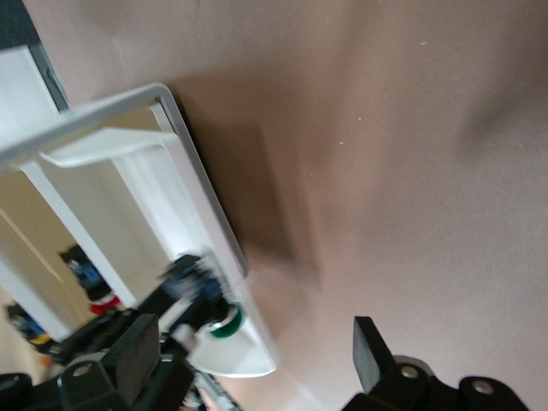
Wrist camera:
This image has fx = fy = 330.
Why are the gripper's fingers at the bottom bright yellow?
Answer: They aren't yellow; the gripper's fingers are black.
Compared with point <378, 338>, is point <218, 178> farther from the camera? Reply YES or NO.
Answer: YES
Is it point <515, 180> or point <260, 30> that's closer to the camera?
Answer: point <515, 180>
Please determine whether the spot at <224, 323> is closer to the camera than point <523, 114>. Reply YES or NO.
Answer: NO
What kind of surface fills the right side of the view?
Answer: A plain pinkish-brown surface
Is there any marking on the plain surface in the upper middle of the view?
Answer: Yes, there are a few tiny pale specks scattered on it.
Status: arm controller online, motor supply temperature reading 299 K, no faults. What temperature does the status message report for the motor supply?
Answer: 299 K
